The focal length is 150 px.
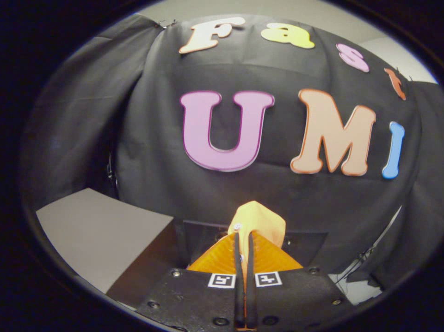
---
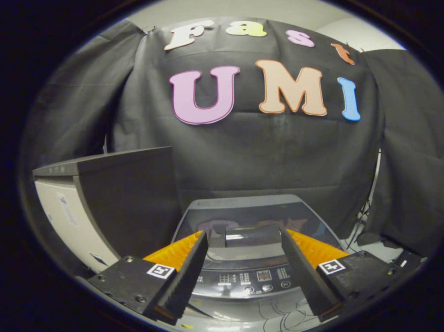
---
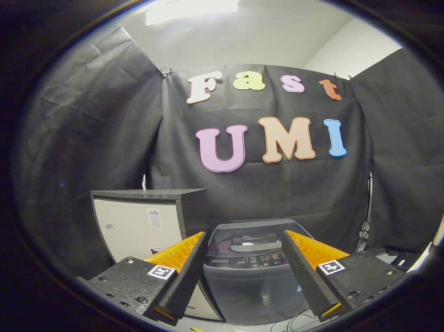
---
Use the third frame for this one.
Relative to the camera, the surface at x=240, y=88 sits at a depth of 95 cm.
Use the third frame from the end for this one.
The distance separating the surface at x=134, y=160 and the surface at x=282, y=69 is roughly 69 cm.
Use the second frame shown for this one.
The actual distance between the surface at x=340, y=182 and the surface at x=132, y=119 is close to 90 cm.
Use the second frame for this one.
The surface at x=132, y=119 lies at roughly 49 cm from the camera.
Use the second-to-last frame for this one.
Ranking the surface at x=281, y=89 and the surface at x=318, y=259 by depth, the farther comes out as the surface at x=281, y=89.
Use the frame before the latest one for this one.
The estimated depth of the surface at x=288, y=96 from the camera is 44 cm.
